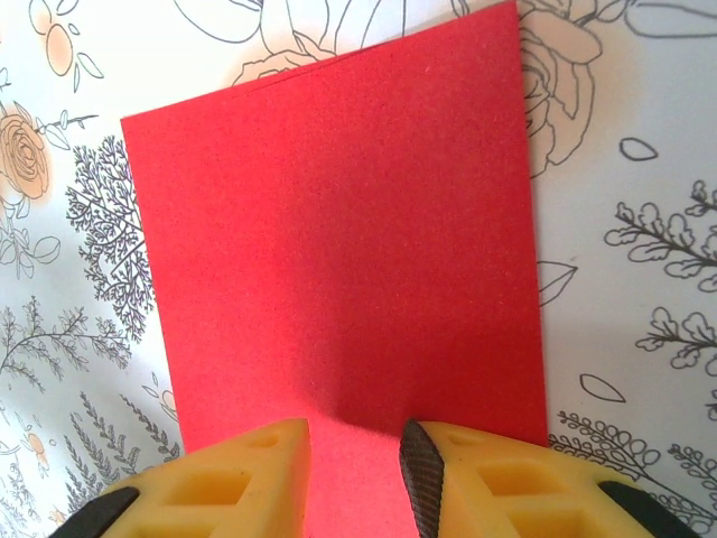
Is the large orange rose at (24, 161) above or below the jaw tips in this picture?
above
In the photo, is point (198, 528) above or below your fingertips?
below
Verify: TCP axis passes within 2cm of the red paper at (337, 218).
no
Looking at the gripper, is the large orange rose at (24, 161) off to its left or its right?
left
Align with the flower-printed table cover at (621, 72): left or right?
right
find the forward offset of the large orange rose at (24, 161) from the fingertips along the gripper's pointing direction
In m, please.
0.070
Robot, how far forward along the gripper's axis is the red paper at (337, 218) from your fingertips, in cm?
1.1
